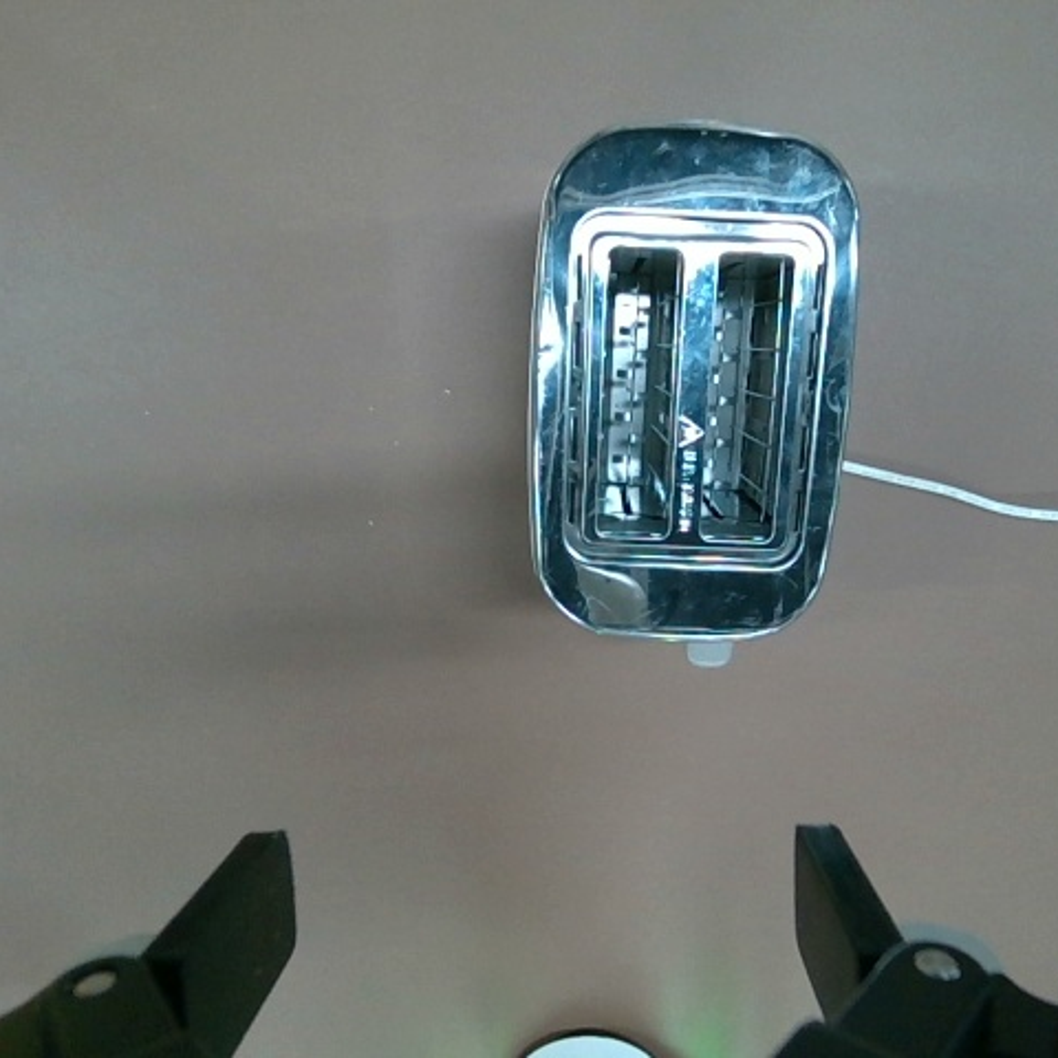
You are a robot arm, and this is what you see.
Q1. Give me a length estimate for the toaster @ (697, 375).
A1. I'd guess 24.2 centimetres.

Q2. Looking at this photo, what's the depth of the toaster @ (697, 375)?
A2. It's 41.0 centimetres away.

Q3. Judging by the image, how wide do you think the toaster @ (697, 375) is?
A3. Looks like 15.6 centimetres.

